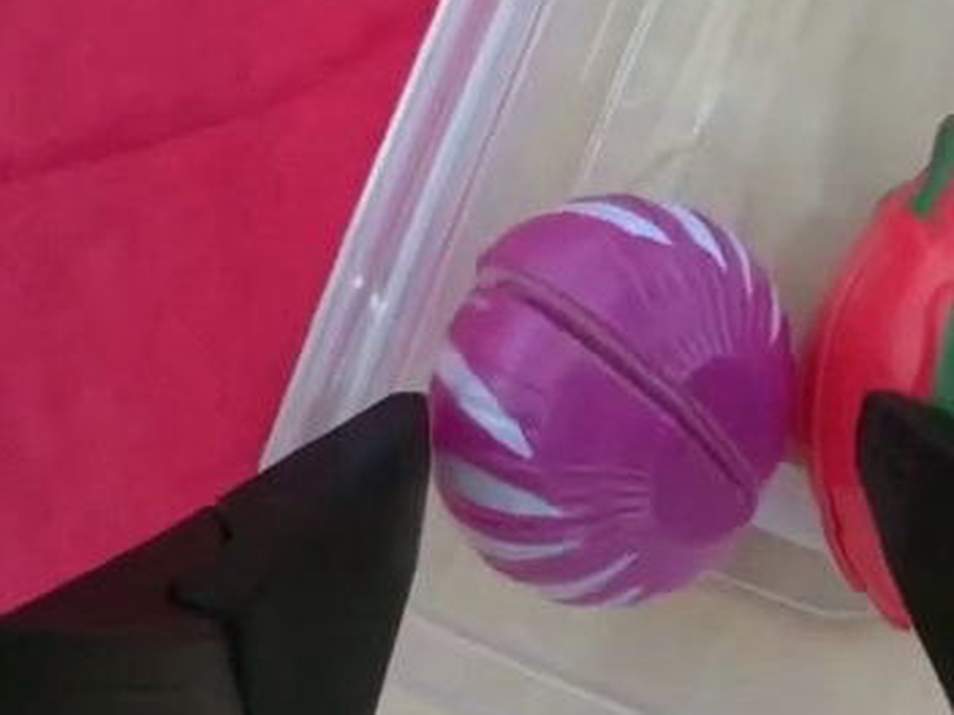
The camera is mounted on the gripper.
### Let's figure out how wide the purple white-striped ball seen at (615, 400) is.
The purple white-striped ball seen at (615, 400) is approximately 0.045 meters in width.

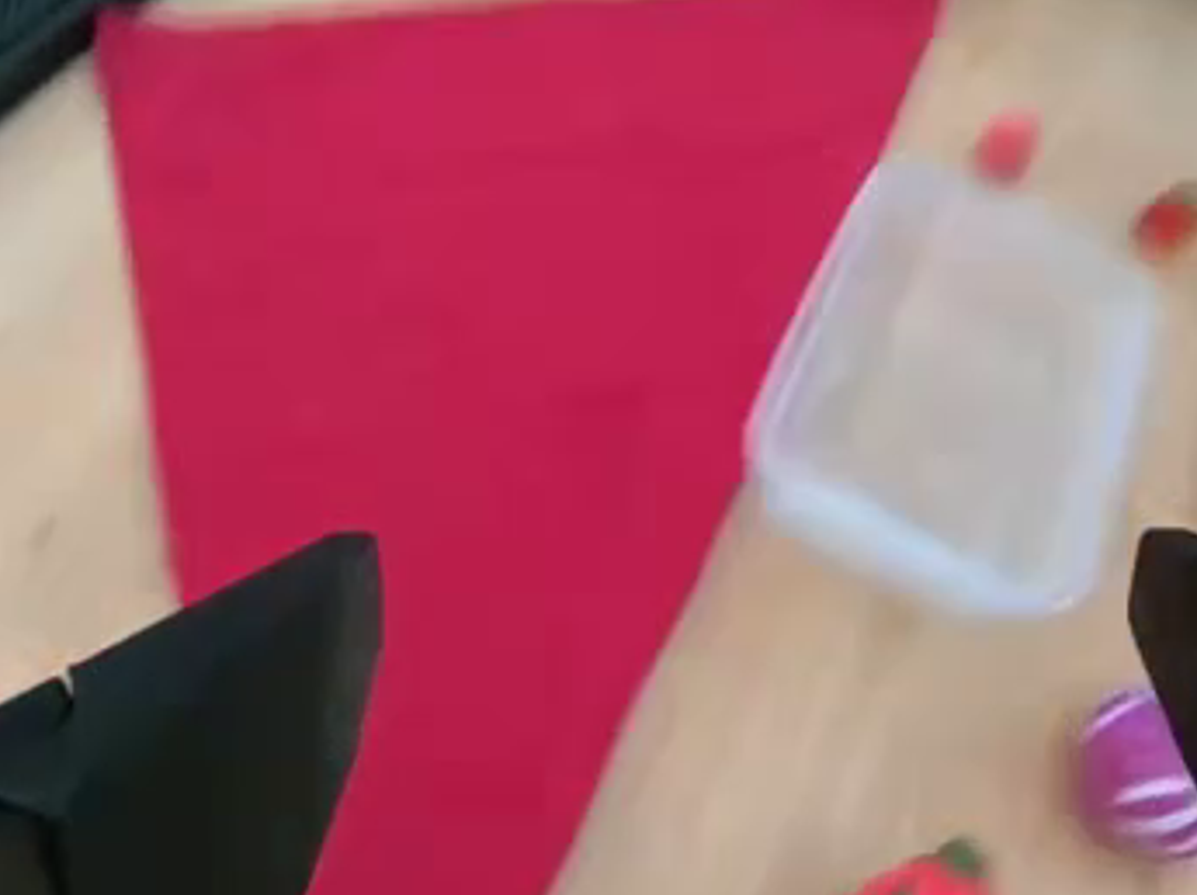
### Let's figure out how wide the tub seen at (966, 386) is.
The tub seen at (966, 386) is approximately 0.145 meters in width.

